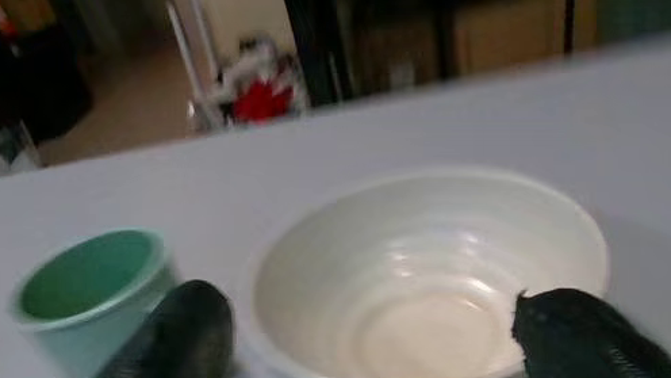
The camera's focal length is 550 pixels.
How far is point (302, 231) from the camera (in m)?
0.312
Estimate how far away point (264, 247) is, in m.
0.298
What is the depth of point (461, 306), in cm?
31.1
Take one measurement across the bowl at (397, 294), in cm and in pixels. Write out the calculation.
Physical size ≈ 16.1 cm
Edge pixels: (246, 303), (606, 282)
Size in pixels = √((606 − 246)² + (303 − 282)²) = 361 px
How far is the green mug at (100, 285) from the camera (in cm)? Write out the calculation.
Physical size ≈ 8.3 cm
Edge pixels: (41, 345), (153, 233)
Size in pixels = √((153 − 41)² + (345 − 233)²) = 158 px
Distance = focal length × physical size / size in pixels = 550 × 8.3 / 158 = 28.9 cm
